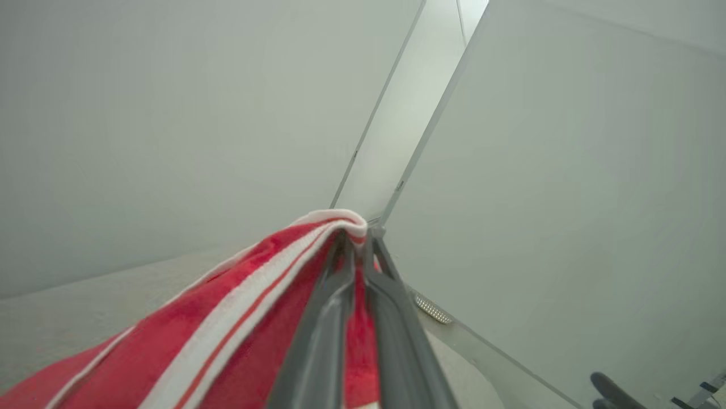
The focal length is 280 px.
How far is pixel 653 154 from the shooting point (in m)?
0.586

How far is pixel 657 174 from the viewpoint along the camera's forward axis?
58.5cm

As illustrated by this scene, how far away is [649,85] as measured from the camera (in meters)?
0.583

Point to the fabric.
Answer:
[227, 318]
